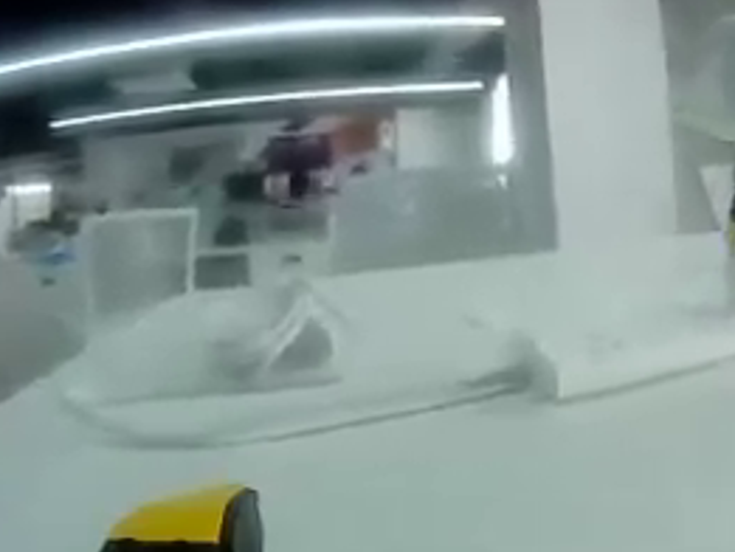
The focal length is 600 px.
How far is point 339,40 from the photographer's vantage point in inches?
175.32

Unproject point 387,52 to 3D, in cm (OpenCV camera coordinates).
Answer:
(9.3, -174.0, 449.2)

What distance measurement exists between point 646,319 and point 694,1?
365.6cm

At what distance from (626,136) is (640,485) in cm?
320.7

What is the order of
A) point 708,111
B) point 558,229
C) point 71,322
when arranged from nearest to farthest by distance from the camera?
point 708,111
point 71,322
point 558,229

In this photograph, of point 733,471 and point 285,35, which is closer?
point 733,471

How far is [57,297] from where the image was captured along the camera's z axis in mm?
2339

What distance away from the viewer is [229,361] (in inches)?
18.99

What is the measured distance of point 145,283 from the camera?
194.2cm

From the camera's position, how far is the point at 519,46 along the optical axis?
3259 millimetres

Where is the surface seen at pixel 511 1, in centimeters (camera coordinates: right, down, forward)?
(80.9, -168.1, 330.7)

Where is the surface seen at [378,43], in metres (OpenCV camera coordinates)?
(0.020, -1.803, 4.475)

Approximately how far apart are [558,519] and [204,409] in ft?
0.876

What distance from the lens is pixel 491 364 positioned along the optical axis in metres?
0.435

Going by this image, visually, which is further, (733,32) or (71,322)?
(71,322)

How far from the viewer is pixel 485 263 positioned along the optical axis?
39.78 inches

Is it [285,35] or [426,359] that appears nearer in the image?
[426,359]

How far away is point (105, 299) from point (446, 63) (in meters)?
3.556

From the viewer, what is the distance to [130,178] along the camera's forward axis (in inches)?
177.53

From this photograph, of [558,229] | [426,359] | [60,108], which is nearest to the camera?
[426,359]

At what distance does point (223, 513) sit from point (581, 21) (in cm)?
336.6

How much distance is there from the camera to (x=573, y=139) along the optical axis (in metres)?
3.015

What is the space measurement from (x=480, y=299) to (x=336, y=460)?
1.379 feet
